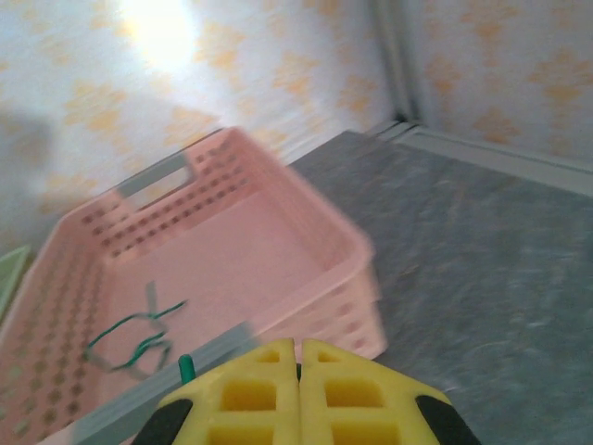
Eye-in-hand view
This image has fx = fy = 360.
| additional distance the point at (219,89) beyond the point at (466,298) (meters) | 0.18 |
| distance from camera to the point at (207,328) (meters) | 0.28 |
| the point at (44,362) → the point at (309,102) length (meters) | 0.37 |
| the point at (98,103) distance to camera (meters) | 0.36 |
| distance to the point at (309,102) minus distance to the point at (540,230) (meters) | 0.22 |
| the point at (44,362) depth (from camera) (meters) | 0.23 |
